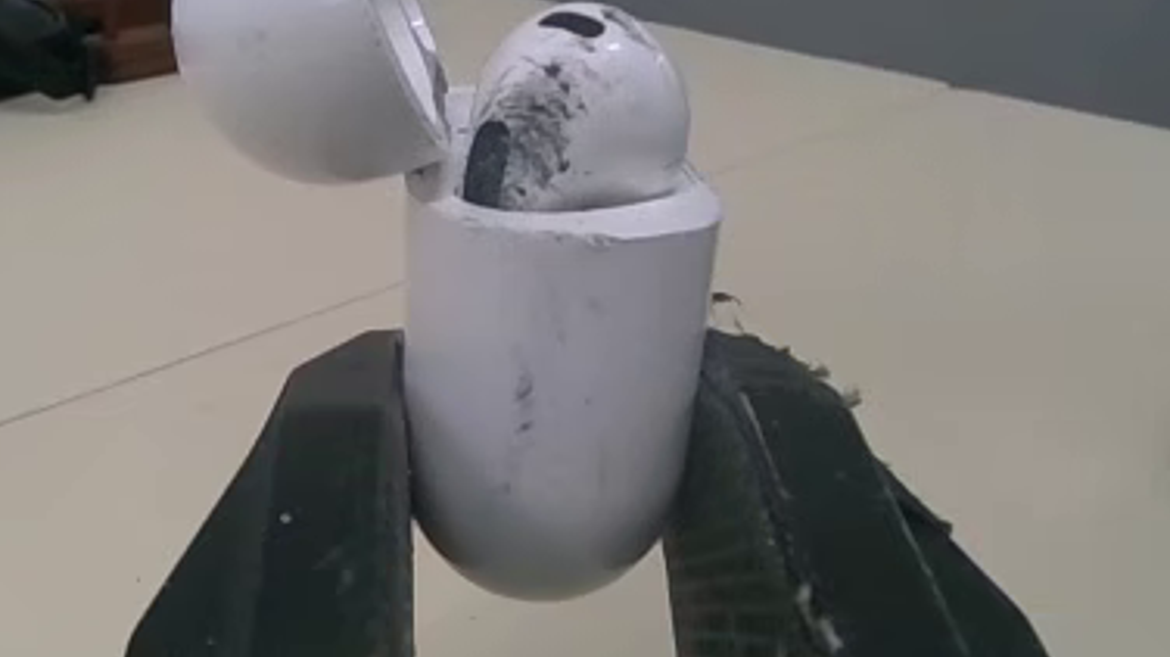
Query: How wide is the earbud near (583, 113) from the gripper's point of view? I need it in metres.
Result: Approximately 0.013 metres.
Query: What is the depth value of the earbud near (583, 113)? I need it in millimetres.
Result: 76 millimetres from the camera.
